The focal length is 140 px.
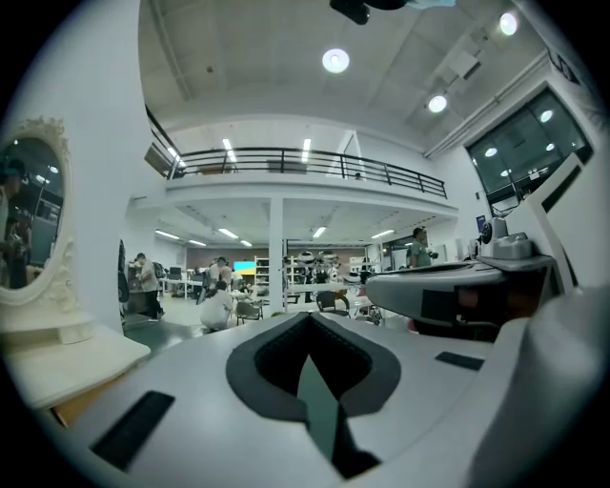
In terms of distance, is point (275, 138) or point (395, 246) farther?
point (395, 246)

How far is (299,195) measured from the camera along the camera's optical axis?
2456mm

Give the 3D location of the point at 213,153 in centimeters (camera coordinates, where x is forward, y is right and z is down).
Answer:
(262.9, -207.6, -196.7)

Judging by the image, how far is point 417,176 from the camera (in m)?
3.121

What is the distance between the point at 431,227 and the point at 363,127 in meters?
3.772

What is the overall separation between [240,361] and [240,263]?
608.6cm

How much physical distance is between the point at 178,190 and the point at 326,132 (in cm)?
407.6

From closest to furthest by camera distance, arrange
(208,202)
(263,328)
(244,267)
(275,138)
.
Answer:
1. (263,328)
2. (208,202)
3. (275,138)
4. (244,267)

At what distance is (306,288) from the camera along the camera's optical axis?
2529mm

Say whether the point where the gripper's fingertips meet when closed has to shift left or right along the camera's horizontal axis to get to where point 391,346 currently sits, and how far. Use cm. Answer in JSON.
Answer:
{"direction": "right", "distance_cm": 3.6}

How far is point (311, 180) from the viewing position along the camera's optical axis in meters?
2.458

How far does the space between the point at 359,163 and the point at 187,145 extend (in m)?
5.429

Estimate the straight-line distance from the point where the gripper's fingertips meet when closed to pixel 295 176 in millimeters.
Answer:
2622

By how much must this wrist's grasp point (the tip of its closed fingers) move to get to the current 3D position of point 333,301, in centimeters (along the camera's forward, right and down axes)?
(210.8, 43.0, 93.5)

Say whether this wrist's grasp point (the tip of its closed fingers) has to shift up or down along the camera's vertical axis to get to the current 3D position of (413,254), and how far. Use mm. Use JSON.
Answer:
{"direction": "down", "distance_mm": 204}

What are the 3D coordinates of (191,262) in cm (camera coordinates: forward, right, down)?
(452.3, -430.1, 80.9)

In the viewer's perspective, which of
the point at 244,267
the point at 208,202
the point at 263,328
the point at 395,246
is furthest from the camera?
the point at 244,267

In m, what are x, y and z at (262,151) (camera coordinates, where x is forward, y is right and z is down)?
(2.724, -0.933, -1.930)

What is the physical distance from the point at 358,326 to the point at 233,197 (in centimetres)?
274.7

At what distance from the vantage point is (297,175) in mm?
2442

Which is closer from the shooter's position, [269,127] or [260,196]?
[260,196]

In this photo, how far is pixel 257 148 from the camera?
2.598 metres

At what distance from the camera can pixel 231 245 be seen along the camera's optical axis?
5.430m

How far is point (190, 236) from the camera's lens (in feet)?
13.620

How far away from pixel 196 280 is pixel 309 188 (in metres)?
4.605

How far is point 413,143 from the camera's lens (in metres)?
3.225
